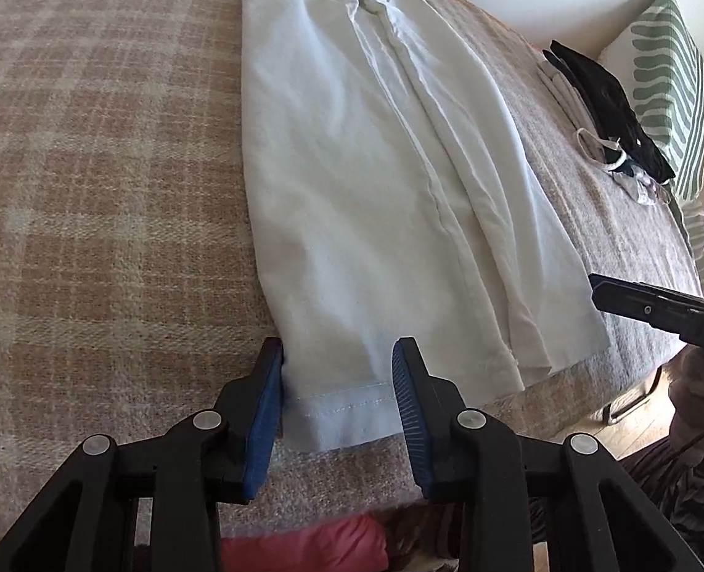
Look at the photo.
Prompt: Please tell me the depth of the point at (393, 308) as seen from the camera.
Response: About 14.5 cm

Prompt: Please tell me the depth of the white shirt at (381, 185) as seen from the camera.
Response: About 17.2 cm

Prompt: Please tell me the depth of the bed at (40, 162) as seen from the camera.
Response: About 10.6 cm

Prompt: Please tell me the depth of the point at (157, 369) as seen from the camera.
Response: About 10.6 cm

